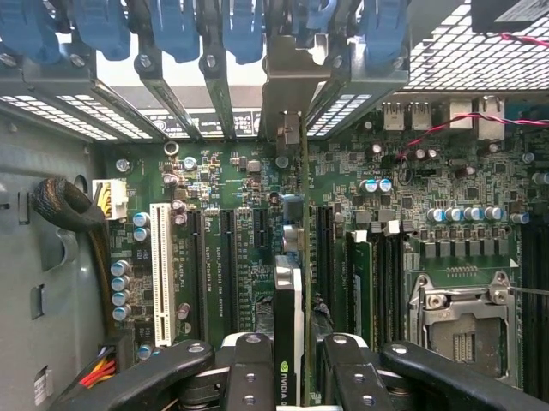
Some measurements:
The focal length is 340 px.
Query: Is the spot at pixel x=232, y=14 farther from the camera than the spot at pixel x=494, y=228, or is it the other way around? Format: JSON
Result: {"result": "spot at pixel x=494, y=228"}
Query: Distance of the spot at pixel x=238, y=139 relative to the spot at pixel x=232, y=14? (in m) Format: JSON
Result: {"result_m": 0.122}
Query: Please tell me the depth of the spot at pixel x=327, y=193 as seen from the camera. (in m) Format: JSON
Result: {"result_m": 0.221}
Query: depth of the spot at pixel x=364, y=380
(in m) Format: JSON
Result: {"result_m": 0.082}
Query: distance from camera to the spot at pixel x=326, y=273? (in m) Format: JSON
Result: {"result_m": 0.216}
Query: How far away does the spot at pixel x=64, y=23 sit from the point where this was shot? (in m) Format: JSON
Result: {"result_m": 0.099}
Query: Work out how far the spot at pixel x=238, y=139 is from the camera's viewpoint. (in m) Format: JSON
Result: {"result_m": 0.215}
